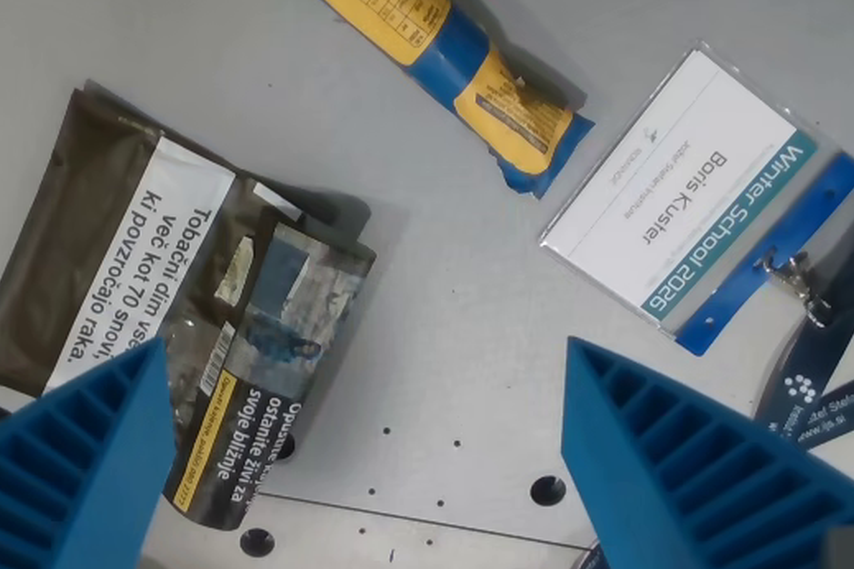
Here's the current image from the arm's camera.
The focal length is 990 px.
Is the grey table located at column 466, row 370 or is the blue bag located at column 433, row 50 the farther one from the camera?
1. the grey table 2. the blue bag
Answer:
1
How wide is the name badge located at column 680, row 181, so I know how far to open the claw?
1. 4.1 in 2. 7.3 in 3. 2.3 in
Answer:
1
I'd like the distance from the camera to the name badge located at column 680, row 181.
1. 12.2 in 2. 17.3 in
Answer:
2
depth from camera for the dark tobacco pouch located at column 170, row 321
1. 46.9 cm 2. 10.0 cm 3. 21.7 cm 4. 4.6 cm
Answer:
1
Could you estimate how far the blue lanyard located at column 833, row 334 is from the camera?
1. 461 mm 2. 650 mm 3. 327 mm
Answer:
1
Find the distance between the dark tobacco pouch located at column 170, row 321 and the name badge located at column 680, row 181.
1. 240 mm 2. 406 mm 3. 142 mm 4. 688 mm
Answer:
1
